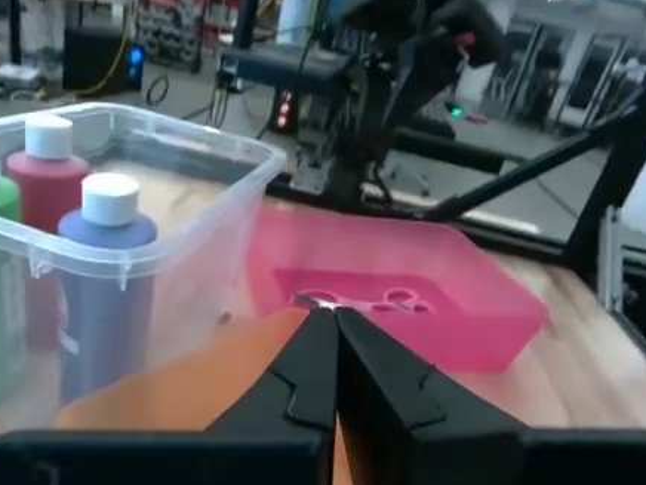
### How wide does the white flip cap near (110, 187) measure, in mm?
26

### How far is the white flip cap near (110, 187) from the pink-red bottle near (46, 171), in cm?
8.8

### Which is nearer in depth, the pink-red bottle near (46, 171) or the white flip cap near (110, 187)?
white flip cap

